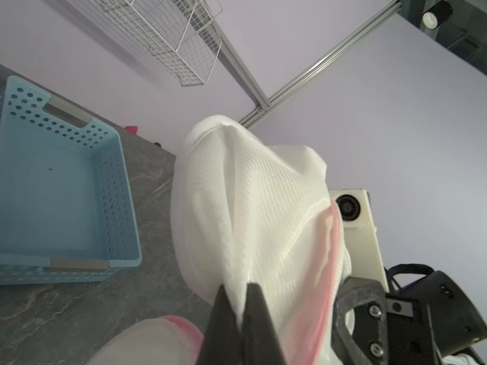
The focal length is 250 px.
What is the separation between the fingertips and the light blue perforated basket at column 48, row 221? Tell me briefly.
Answer:
43.2 cm.
